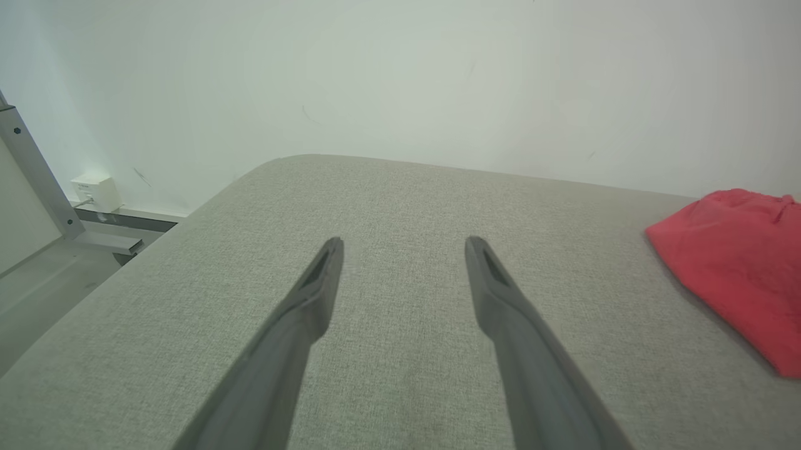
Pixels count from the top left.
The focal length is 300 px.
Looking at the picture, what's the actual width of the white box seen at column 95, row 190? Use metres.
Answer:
about 0.092 m
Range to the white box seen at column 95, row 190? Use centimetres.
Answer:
about 72.2 cm
